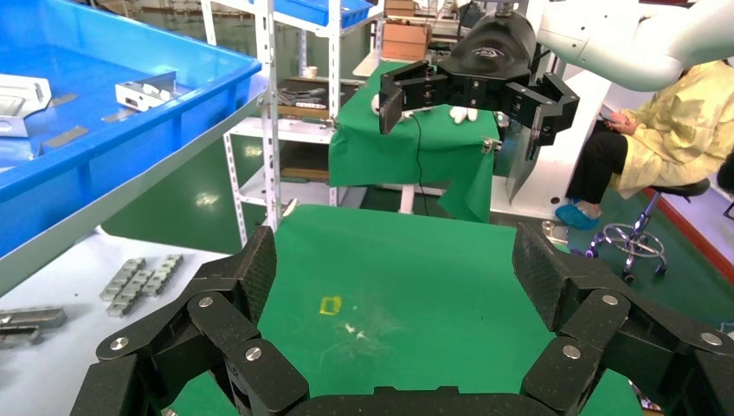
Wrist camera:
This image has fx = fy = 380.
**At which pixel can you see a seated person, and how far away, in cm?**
column 666, row 130, 156.2 centimetres

